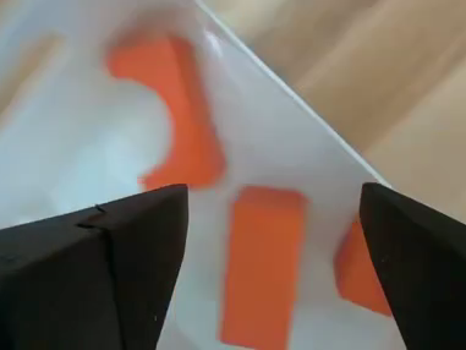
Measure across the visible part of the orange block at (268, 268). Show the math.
Actual size ~ 2.9 cm
Edges: (227, 265), (297, 271)
Size in pixels = sqrt((297 - 227)**2 + (271 - 265)**2) = 70 px
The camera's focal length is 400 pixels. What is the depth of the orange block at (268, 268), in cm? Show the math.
Depth = focal length * actual size / size in pixels = 400 * 2.9 / 70 = 16.6 cm
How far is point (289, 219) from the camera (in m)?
0.160
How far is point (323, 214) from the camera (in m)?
0.191
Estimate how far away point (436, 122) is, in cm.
18.0
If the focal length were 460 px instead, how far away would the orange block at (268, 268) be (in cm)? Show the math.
Depth = focal length * actual size / size in pixels = 460 * 2.9 / 70 = 19.1 cm
